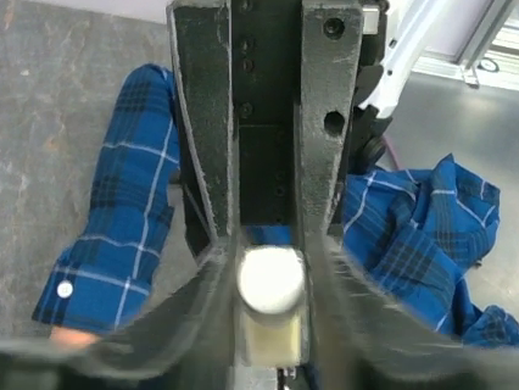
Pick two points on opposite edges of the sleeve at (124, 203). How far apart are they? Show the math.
Actual span ~ 8.2 cm
Opposite edges: (92, 191), (169, 221)
Span in the image = sqrt((169 - 92)**2 + (221 - 191)**2) = 83 px
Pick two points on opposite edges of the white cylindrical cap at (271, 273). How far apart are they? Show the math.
Actual span ~ 1.6 cm
Opposite edges: (271, 246), (271, 315)
Span in the image = 315 - 246 = 69 px
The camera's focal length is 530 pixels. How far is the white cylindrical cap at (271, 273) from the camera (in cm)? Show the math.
Distance from the camera = focal length * actual span / span in the image = 530 * 1.6 / 69 = 12.3 cm
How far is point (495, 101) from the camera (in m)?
0.825
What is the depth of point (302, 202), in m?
0.176
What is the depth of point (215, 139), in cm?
17.9
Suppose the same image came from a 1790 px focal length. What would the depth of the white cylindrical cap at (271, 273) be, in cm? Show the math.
Distance from the camera = focal length * actual span / span in the image = 1790 * 1.6 / 69 = 41.5 cm
